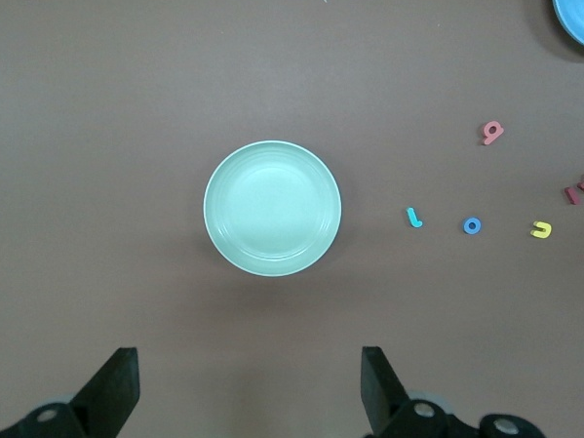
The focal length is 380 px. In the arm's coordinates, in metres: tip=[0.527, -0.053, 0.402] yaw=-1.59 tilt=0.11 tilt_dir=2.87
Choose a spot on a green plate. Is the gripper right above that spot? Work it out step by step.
Green plate: pixel (273, 200)
Going straight down, the gripper lands at: (275, 201)
Gap right in the picture: about -0.003 m
Gap up in the picture: about 0.001 m
Picture right, in the arm's axes = (cos(yaw), sin(yaw)) = (cos(-1.59), sin(-1.59)) = (-0.019, -1.000)
Picture up, in the arm's axes = (-sin(yaw), cos(yaw)) = (1.000, -0.019)
Move = gap right * picture right + gap up * picture up = -0.003 * (-0.019, -1.000) + 0.001 * (1.000, -0.019) = (0.001, 0.003) m
New position = tip + move = (0.527, -0.053) + (0.001, 0.003) = (0.528, -0.050) m
Length of the move = sqrt(0.001^2 + 0.003^2) = 0.003 m
Lined up (within 0.02 m)? 0.003 < 0.02, so yes
